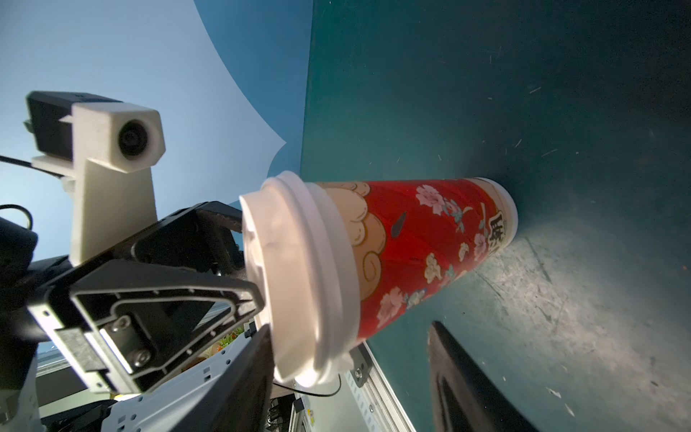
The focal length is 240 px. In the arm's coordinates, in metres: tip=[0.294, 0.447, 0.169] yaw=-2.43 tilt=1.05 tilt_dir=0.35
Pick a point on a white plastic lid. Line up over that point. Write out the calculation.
White plastic lid: pixel (294, 277)
Spot straight below the gripper: (377, 333)
Error right in the picture ≈ -0.003 m
Error up in the picture ≈ 0.030 m
Picture right, in the arm's axes = (cos(yaw), sin(yaw)) = (cos(-2.43), sin(-2.43)) = (-0.757, -0.653)
Picture up, in the arm's axes = (-sin(yaw), cos(yaw)) = (0.653, -0.757)
Move = error right · picture right + error up · picture up = -0.003 · (-0.757, -0.653) + 0.030 · (0.653, -0.757) = (0.022, -0.021) m
Target = tip + move = (0.294, 0.447) + (0.022, -0.021) = (0.316, 0.426) m
Length of the move = √(0.022² + (-0.021)²) = 0.030 m
Lined up to begin with (within 0.02 m)? 0.030 ≥ 0.02, so no
